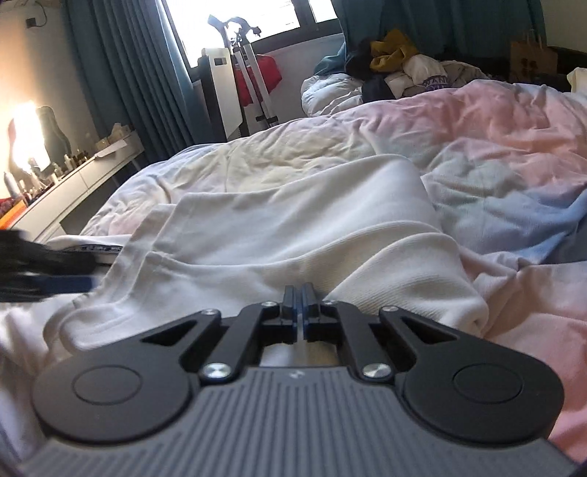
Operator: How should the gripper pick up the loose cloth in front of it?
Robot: Pinch a raised fold and lift gently
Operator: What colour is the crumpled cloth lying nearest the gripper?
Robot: White
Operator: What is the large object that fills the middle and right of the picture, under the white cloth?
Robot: It is a bed with a pastel-coloured cover.
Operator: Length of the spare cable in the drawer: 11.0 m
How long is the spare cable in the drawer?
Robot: The spare cable in the drawer is 11.0 m long.
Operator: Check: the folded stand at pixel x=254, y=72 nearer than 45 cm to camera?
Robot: no
